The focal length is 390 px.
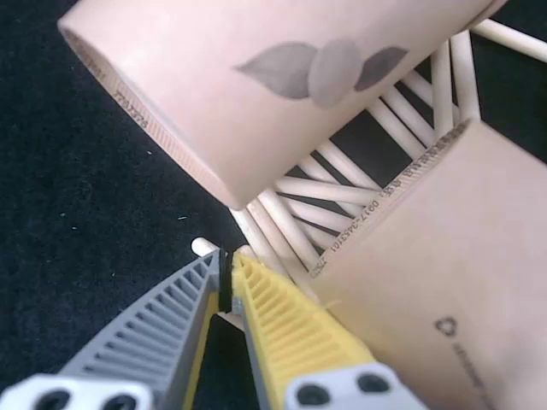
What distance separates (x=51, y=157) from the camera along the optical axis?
0.447 feet

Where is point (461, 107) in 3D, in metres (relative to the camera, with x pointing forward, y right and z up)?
(0.139, 0.070, 0.033)

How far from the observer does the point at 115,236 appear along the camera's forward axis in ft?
0.442

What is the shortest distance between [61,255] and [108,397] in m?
0.080

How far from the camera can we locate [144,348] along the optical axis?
0.086 meters

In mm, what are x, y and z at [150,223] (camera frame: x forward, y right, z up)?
(135, -39, -8)

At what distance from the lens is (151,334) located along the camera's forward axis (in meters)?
0.089

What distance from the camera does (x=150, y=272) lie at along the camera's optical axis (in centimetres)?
13.4

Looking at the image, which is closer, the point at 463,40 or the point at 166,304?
the point at 166,304

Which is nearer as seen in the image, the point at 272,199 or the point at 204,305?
the point at 204,305

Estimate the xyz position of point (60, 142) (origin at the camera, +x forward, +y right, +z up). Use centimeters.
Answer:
(13.7, -7.1, 2.0)

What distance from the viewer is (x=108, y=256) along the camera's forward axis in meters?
0.134

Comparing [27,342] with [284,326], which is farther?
[27,342]

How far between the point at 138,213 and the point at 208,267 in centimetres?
3.7

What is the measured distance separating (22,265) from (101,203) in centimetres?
3.4

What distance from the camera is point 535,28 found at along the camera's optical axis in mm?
142

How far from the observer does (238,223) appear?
135 mm

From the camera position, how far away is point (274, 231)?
136 millimetres

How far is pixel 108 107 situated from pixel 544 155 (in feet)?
0.511

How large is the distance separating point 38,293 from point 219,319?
0.062 meters

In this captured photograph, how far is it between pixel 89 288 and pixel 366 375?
9.9 cm
